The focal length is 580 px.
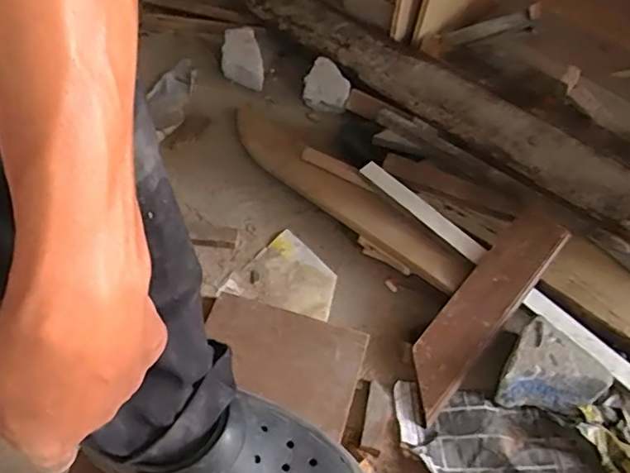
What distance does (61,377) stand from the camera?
217 mm

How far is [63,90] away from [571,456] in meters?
0.828

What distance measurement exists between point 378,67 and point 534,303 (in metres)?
0.558

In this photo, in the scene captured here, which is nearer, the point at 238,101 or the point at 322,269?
the point at 322,269

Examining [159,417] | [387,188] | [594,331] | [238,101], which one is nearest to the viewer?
[159,417]

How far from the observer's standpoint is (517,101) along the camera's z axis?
1095mm

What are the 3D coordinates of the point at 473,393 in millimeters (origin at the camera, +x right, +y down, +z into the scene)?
(235, 232, 856)

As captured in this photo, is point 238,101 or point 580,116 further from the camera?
point 238,101

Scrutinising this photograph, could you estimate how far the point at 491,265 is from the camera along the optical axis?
90.9 cm

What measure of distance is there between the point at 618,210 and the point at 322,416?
686 millimetres

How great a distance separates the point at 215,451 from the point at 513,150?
804mm

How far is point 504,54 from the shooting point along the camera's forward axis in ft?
4.029

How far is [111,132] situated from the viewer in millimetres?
205

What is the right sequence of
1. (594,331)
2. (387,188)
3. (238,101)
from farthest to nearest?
(238,101) > (387,188) > (594,331)

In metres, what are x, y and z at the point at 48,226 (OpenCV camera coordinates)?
(-0.089, -0.003, 0.193)

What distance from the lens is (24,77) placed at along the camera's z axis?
18.5 cm

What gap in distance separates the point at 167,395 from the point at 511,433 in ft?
1.888

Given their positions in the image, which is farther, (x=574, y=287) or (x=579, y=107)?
(x=579, y=107)

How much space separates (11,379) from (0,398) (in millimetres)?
14

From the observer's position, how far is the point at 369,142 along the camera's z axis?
3.588ft

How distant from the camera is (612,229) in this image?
38.48 inches

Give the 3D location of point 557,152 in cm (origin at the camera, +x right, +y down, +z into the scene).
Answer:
(42.9, -14.8, 102.2)

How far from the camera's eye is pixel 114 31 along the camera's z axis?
0.655 feet
